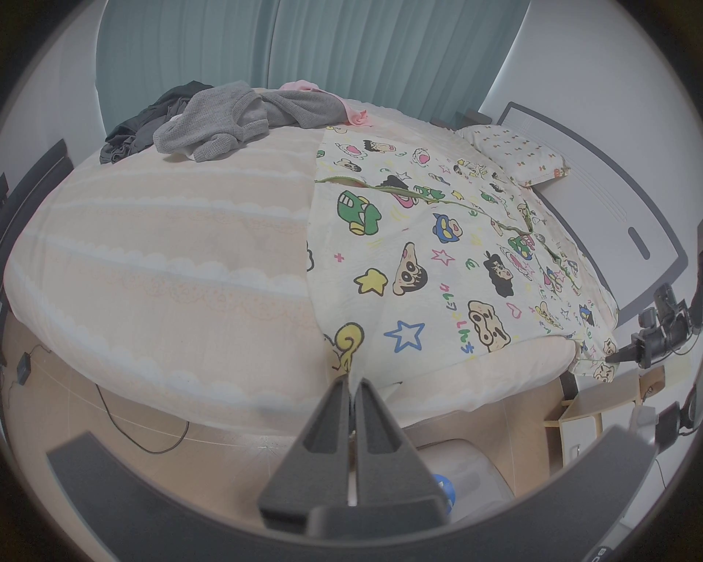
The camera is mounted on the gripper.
the surface at (224, 160) / the surface at (516, 278) distance ... 411 mm
distance from camera to the surface at (180, 341) ... 90 mm
depth to the surface at (327, 317) ... 116 mm
which farther the surface at (516, 278) vs the surface at (224, 160) ... the surface at (224, 160)
measured depth of the surface at (394, 239) ... 159 mm
the surface at (263, 351) depth (from camera) ... 102 mm
the surface at (306, 167) ↔ the surface at (327, 317) distance ... 213 mm
